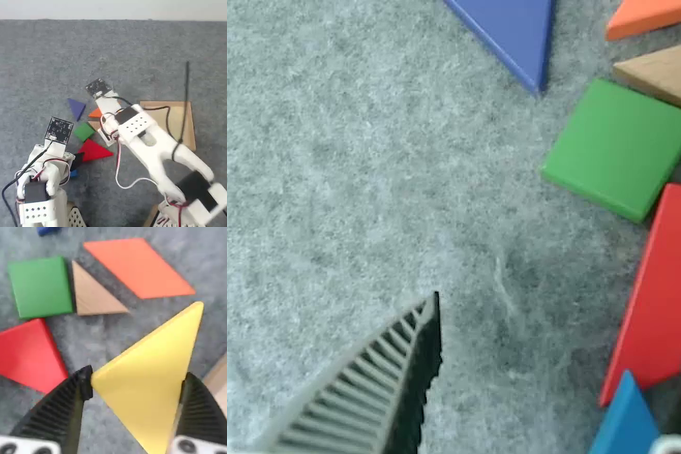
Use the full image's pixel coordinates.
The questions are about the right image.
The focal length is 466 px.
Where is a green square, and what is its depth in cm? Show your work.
Pixel: (624, 145)
Edges: (592, 201), (645, 95)
Size in pixels = √((645 − 592)² + (201 − 95)²) = 119 px
Actual size ≈ 3.6 cm
Depth = focal length × actual size / size in pixels = 466 × 3.6 / 119 = 14.1 cm
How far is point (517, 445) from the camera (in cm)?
14.2
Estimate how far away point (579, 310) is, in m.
0.145
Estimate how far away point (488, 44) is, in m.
0.160
